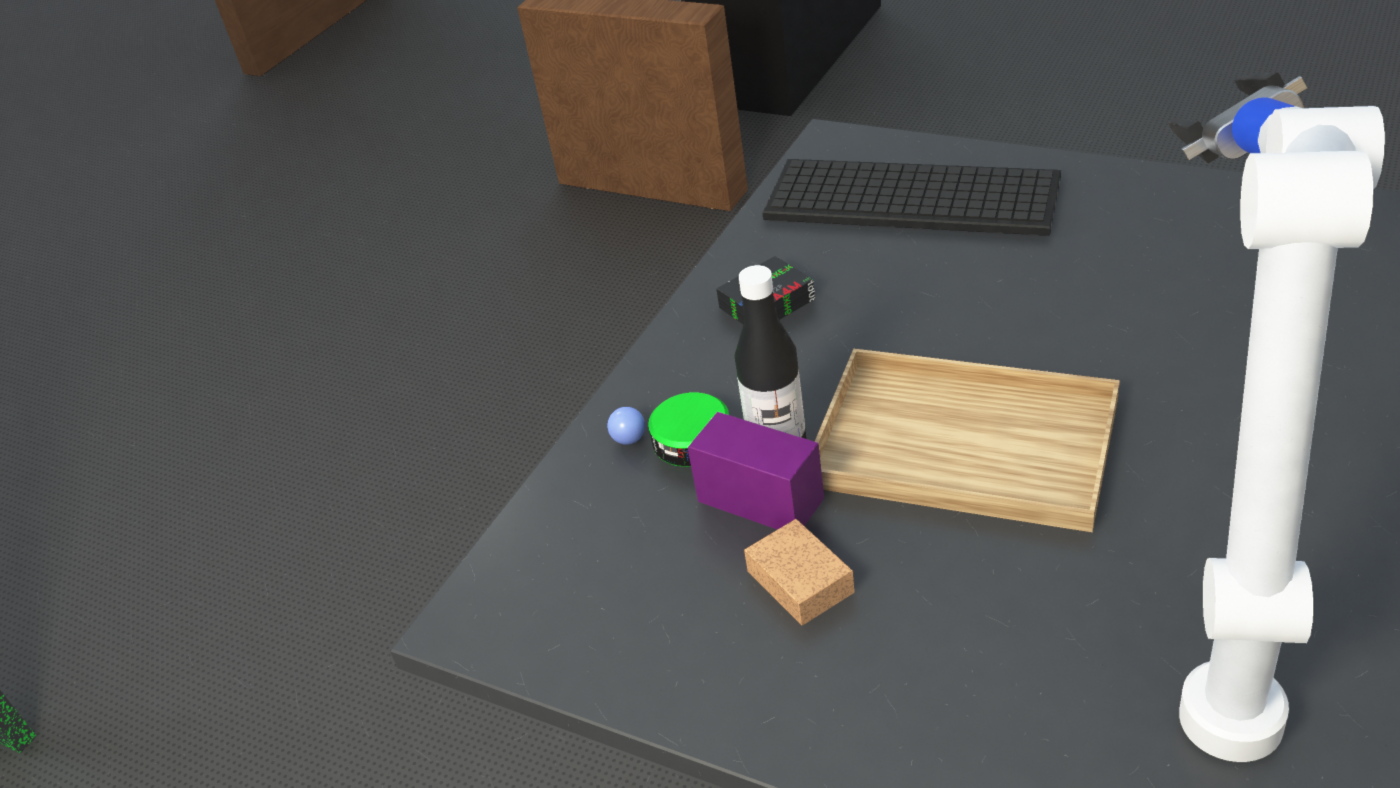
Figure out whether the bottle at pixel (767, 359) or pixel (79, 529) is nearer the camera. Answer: bottle at pixel (767, 359)
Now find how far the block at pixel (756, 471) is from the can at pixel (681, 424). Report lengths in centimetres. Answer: 15
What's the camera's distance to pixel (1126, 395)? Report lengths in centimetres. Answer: 136
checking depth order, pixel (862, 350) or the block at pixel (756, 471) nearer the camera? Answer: block at pixel (756, 471)
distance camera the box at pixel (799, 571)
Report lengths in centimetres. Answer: 120
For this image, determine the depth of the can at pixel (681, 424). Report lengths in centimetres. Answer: 137
